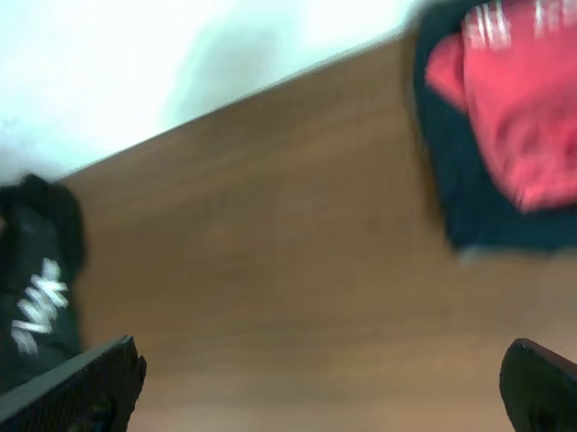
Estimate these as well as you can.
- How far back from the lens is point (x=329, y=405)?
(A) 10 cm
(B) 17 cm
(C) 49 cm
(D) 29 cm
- C
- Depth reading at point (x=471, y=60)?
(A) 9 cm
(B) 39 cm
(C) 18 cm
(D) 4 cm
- B
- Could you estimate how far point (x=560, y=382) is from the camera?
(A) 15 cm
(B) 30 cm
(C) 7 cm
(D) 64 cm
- C
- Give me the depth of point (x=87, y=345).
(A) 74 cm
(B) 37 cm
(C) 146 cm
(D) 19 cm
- A
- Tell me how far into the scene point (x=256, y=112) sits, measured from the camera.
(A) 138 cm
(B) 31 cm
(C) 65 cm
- C
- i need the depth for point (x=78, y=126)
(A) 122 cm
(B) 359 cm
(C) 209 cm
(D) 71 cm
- D
